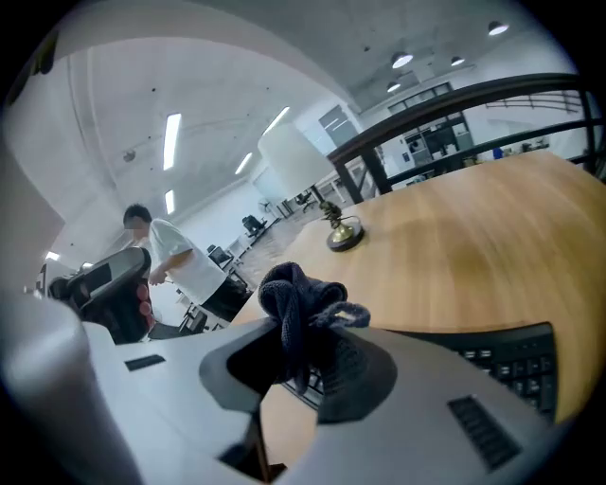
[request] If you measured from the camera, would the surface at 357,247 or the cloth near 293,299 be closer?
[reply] The cloth near 293,299.
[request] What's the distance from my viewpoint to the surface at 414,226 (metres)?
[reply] ~0.300 m.
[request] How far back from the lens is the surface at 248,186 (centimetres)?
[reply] ~576.0 cm.
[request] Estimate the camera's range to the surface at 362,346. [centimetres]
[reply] ~6.3 cm.
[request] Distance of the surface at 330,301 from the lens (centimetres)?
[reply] ~9.8 cm.
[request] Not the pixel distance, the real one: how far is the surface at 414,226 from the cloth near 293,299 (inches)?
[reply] ~14.3 in.
